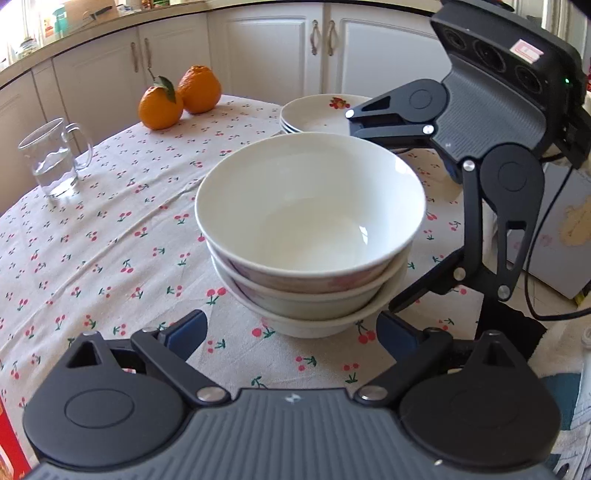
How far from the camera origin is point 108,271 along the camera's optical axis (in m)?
0.201

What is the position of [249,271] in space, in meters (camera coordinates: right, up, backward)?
(-0.017, -0.009, -0.106)

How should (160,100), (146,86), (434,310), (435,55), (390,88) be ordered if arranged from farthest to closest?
1. (146,86)
2. (390,88)
3. (435,55)
4. (160,100)
5. (434,310)

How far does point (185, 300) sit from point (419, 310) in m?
0.171

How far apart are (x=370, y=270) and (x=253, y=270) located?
0.142 feet

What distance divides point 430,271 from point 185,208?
0.733ft

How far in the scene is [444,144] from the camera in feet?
0.474

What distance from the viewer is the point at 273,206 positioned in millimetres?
168

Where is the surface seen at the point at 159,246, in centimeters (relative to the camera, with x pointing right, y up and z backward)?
(-11.8, 0.2, -22.3)

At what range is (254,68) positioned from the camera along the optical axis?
1031mm

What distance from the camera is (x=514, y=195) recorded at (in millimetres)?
110

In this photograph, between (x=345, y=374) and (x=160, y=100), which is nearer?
(x=345, y=374)

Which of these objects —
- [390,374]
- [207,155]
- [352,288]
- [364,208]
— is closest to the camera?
[390,374]

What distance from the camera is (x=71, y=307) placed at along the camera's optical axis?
0.569ft

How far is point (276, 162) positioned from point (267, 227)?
1.60 inches

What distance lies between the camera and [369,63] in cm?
76.8

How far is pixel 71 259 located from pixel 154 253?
103mm

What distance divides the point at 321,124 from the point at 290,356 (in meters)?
0.325

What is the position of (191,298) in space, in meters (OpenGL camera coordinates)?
(-0.074, -0.037, -0.190)

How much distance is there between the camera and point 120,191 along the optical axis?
281 millimetres

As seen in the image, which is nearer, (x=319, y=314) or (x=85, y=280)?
(x=319, y=314)

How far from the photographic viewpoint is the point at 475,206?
12.7 cm

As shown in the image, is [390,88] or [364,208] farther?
[390,88]
